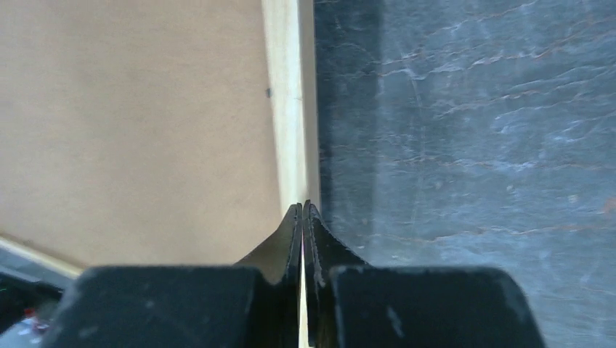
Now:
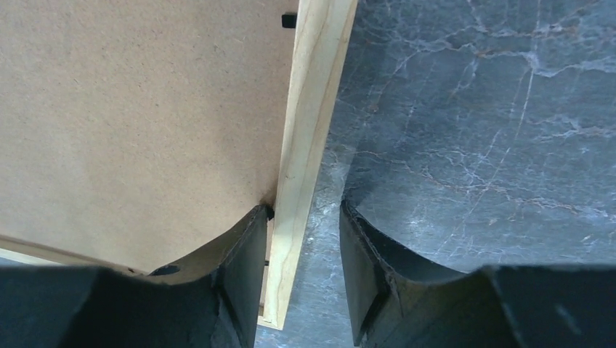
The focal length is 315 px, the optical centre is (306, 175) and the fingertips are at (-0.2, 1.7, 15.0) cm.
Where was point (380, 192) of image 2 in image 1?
[357, 174]
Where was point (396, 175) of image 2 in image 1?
[363, 159]
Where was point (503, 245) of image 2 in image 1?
[455, 205]
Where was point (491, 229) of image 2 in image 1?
[441, 192]
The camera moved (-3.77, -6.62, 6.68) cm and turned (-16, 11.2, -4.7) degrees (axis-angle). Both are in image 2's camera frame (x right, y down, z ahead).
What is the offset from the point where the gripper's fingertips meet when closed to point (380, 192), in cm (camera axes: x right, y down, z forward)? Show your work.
In image 1: (357, 174)
Lens distortion: small
Corrected for the turn = (357, 174) rotated by (16, -11.2, 4.7) degrees = (299, 86)
Parallax in y = 86 - 192 = -106 px
Pixels from centre = 86 - 175 = -89 px
Depth = (focal length * move down - pixels from centre * move ahead) / parallax = (315 * (-6.62) - (-89) * 6.68) / (-106) = (-2085.3 - (-594.52)) / (-106) = -1490.78 / (-106) = 14.1 cm
Right of the camera = (x - centre x) * depth / focal length = (380 - 306) * 14.1 / 315 = 3.3 cm
Down from the camera = (y - centre y) * depth / focal length = (192 - 175) * 14.1 / 315 = 0.8 cm
Offset = (right, down, depth) - fingertips = (3.3, 0.8, 14.1) - (-0.2, 1.7, 15.0) = (3.5, -0.9, -0.9) cm
Would closing now pinch that exact spot? maybe
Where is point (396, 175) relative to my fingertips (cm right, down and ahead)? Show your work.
In image 1: (363, 159)
Lens distortion: small
Corrected for the turn = (363, 159) rotated by (16, -11.2, 4.7) degrees = (307, 70)
Parallax in y = 70 - 175 = -105 px
Pixels from centre = 70 - 175 = -105 px
Depth = (focal length * move down - pixels from centre * move ahead) / parallax = (315 * (-6.62) - (-105) * 6.68) / (-105) = (-2085.3 - (-701.4)) / (-105) = -1383.9 / (-105) = 13.2 cm
Right of the camera = (x - centre x) * depth / focal length = (396 - 306) * 13.2 / 315 = 3.8 cm
Down from the camera = (y - centre y) * depth / focal length = (175 - 175) * 13.2 / 315 = 0.0 cm
Offset = (right, down, depth) - fingertips = (3.8, 0.0, 13.2) - (-0.2, 1.7, 15.0) = (4.0, -1.7, -1.8) cm
Would closing now pinch that exact spot? no
